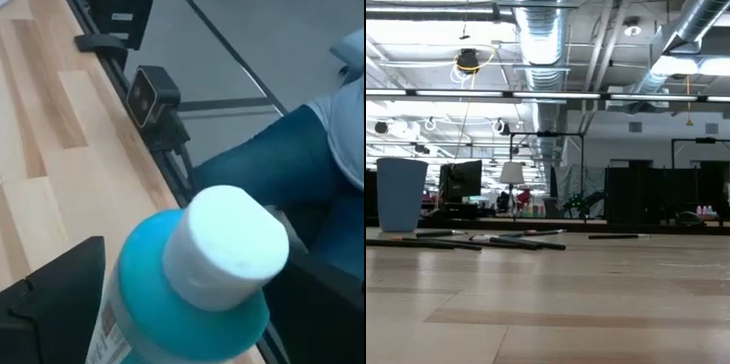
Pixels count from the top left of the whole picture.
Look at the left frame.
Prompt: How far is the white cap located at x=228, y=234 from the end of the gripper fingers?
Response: Around 2.9 cm to the white cap located at x=228, y=234.

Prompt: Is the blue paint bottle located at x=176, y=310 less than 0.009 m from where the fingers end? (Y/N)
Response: N

